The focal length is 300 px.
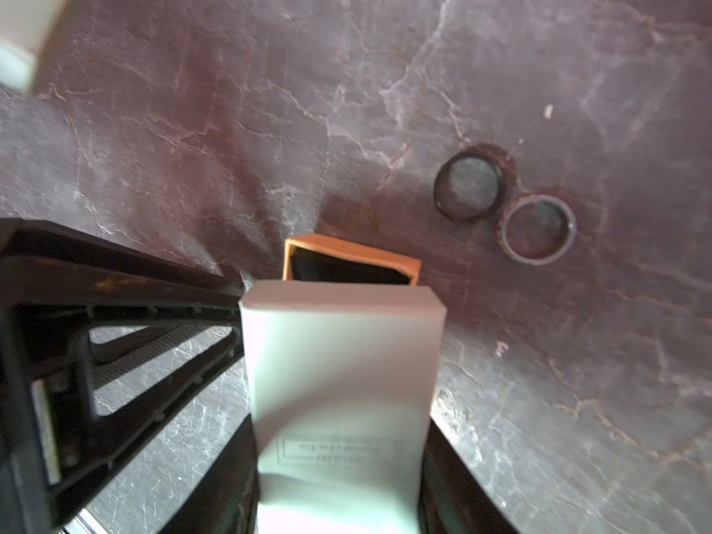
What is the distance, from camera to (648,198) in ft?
0.338

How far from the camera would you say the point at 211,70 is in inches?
4.99

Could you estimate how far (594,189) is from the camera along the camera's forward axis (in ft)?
0.346

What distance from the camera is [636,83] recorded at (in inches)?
3.84

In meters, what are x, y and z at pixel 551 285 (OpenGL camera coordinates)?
(0.069, -0.006, -0.114)

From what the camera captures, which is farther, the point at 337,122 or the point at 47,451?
the point at 337,122

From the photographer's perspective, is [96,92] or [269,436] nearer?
[269,436]

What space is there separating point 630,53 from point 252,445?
155 mm

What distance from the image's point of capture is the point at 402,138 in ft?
0.378

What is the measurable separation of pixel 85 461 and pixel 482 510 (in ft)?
0.325

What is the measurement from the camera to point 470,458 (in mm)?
135

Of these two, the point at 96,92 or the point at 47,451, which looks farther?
the point at 96,92

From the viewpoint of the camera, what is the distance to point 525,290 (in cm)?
11.6

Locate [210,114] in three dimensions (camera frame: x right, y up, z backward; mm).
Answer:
(-67, 65, -131)

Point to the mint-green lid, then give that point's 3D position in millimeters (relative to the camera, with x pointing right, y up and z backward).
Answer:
[341, 365], at (-4, -23, -76)

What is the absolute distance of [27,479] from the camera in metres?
0.064

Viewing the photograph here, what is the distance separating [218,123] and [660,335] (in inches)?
7.28

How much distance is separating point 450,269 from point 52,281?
0.122 meters
